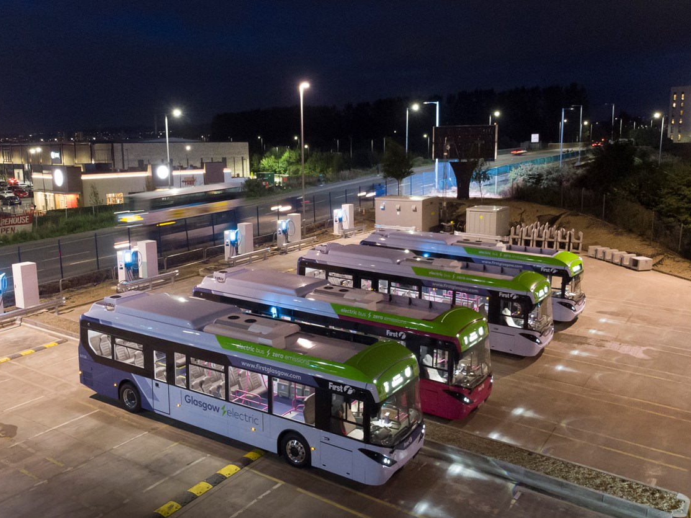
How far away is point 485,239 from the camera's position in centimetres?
2884

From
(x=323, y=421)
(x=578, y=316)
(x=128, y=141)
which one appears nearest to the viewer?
(x=323, y=421)

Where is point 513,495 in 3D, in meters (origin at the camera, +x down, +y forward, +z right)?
(4.26, 10.63, 3.02)

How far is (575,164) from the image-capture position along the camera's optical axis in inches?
2590

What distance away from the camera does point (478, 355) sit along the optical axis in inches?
539

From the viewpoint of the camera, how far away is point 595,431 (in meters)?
13.4

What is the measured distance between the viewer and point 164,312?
43.2 ft

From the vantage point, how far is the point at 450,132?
43154 millimetres

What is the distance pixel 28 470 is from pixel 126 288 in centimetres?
1361

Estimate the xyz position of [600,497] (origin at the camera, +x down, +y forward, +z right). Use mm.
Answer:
(4132, 10248, 4399)

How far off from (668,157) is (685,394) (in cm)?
6162

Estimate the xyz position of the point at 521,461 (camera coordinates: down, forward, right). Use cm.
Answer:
(384, 1122, 333)

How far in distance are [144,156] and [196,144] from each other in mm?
10338

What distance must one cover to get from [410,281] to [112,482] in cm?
1084

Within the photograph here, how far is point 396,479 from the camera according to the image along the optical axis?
11.2 meters

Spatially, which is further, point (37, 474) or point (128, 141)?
point (128, 141)

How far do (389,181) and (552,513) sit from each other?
58612 millimetres

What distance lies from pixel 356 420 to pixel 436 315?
4.48 m

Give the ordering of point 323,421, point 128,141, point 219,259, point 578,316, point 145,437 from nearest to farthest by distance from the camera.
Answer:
point 323,421
point 145,437
point 578,316
point 219,259
point 128,141

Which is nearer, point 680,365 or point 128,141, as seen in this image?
point 680,365

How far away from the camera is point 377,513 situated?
33.0ft

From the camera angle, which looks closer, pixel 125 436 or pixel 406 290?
pixel 125 436

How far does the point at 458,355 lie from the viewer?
42.7 feet
